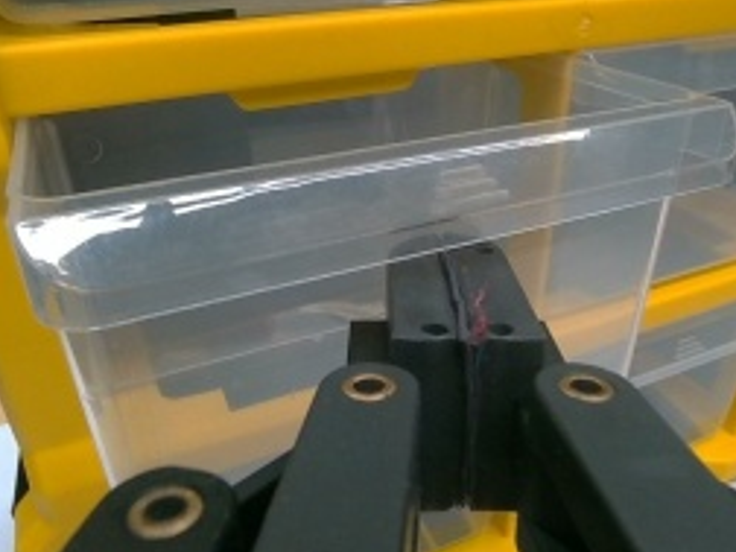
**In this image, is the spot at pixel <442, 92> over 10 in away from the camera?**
Nope

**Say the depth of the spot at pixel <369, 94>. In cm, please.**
The camera is 13.5 cm from the spot at pixel <369, 94>.

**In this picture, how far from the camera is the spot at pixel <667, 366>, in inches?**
Somewhere near 8.4 in.

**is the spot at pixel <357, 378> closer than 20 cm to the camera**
Yep

